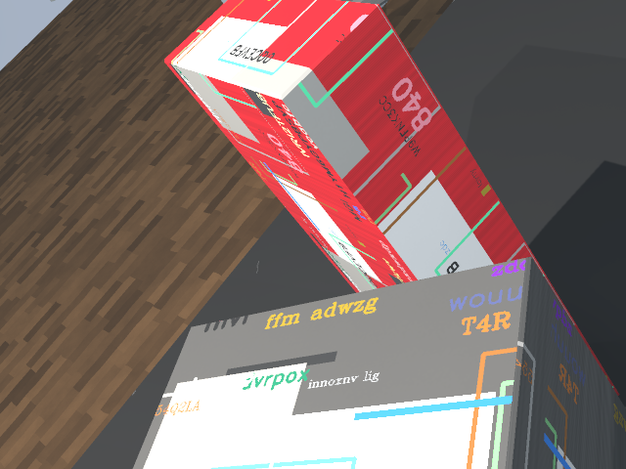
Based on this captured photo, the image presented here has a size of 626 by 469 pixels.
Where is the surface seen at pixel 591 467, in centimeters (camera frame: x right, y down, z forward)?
(5.7, 4.7, 16.9)

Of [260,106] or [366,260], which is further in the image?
[366,260]

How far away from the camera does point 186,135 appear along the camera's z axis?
2.355m

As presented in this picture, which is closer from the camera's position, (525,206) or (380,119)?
(380,119)

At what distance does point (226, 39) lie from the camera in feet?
0.875

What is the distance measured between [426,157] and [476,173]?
0.021 metres

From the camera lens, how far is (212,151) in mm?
2184

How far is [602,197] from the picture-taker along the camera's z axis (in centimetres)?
40.5

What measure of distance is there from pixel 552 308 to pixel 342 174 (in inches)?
3.17

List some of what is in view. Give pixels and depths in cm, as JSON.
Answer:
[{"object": "box", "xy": [348, 139], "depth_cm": 23.0}]

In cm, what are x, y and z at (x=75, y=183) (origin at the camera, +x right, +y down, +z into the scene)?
(-73.7, -16.0, 258.1)

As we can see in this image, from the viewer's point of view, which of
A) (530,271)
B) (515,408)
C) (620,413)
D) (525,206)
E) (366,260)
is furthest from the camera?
(525,206)

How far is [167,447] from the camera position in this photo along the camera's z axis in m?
0.189

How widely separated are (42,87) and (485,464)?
3.678 metres

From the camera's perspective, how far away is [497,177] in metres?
0.459

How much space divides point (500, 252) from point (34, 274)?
2.185 metres

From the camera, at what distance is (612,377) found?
33.4cm

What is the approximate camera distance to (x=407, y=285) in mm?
180
